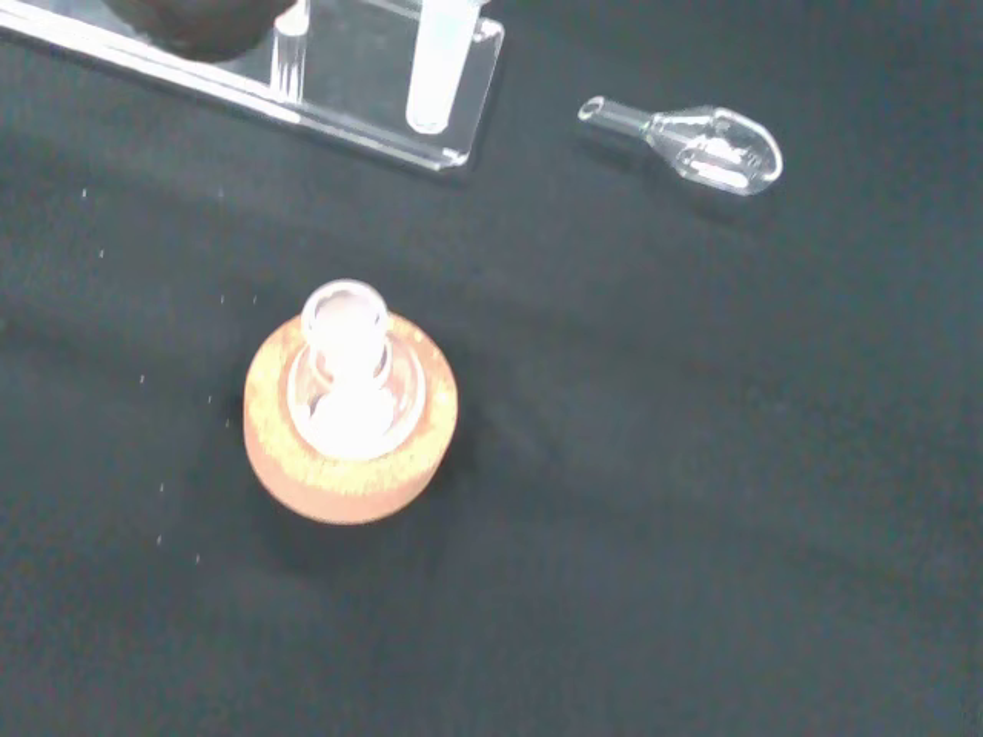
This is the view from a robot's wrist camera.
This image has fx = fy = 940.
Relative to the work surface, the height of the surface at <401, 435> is 3 centimetres.
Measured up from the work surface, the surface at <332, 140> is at 0 centimetres.
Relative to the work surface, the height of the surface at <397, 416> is 4 centimetres.
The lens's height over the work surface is 35 centimetres.
